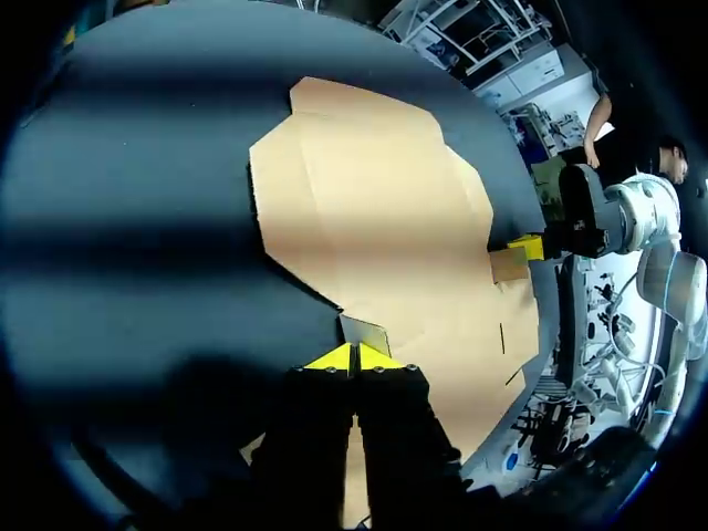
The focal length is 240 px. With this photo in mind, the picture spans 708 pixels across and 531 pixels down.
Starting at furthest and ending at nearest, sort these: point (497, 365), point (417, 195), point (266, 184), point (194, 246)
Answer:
point (497, 365), point (417, 195), point (266, 184), point (194, 246)

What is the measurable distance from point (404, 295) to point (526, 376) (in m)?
0.32

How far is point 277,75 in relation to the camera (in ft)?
0.46

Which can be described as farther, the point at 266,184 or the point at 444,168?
the point at 444,168

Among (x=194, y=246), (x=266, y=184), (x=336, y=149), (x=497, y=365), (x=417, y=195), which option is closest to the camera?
(x=194, y=246)

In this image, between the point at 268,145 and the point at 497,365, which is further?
the point at 497,365

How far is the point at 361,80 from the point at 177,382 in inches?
11.31

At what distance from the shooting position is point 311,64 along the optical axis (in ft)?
0.53

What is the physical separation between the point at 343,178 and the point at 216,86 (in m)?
0.12

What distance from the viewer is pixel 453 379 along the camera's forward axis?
0.560 ft

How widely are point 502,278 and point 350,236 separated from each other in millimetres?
189

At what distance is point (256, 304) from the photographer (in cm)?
10.8

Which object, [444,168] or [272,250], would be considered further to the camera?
[444,168]

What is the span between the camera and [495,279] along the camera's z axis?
23.2cm

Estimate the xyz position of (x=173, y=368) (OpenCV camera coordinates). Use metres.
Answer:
(-0.088, 0.053, 0.078)

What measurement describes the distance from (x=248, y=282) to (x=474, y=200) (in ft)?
0.81

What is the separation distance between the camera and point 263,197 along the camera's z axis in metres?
0.12

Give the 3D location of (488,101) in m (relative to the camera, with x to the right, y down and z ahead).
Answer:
(2.149, -2.573, 2.690)

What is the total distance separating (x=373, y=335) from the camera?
0.12 metres

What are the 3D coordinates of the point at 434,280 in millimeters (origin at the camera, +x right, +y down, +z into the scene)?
(62, 16, 177)

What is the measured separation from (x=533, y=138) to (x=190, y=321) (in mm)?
4791

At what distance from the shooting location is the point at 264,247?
0.364 ft

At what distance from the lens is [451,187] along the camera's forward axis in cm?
22.2
